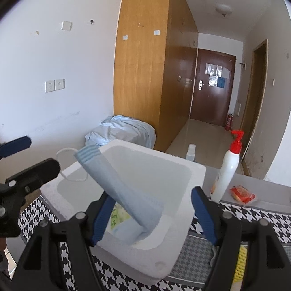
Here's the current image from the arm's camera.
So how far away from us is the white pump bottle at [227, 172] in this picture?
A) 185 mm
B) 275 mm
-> B) 275 mm
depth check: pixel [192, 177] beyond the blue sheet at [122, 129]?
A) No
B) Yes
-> A) No
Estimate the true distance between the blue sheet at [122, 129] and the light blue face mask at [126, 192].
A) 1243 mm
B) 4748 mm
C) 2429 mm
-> A) 1243 mm
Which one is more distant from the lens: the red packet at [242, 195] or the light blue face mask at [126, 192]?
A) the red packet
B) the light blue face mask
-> A) the red packet
